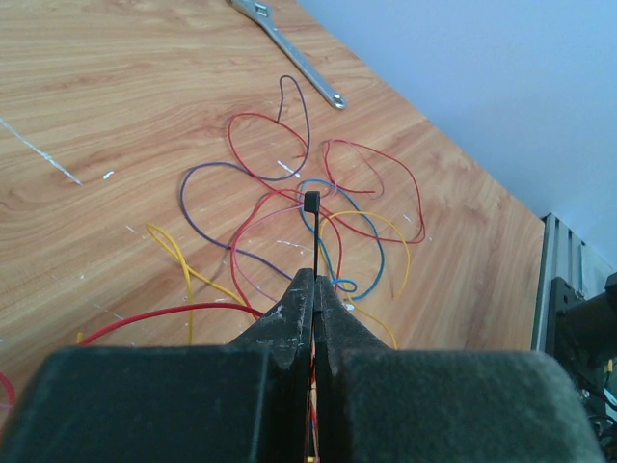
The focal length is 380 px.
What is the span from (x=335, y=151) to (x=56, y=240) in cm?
28.5

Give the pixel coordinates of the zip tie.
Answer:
[316,240]

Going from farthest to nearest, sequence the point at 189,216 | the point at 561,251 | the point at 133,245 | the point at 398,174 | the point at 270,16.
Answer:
the point at 561,251 > the point at 270,16 > the point at 398,174 > the point at 189,216 > the point at 133,245

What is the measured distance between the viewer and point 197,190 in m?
0.284

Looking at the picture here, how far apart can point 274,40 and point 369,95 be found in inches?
6.29

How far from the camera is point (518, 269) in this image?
0.468m

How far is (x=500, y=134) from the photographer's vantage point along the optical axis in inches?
25.62

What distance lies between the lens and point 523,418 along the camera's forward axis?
1.21 inches

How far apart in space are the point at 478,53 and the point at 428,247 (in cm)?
41.0

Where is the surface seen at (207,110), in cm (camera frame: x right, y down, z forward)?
(-9.9, -11.6, 34.9)

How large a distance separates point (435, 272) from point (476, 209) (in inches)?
7.42

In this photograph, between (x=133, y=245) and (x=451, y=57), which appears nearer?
(x=133, y=245)

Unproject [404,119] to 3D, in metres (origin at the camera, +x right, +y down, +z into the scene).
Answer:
(0.140, -0.180, 0.584)

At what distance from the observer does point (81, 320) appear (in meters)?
0.191

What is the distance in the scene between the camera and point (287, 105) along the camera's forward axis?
16.84 inches

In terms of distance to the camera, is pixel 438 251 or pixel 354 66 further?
pixel 354 66

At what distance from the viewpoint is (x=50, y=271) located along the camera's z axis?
19.8 cm

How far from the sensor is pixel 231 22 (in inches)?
19.15
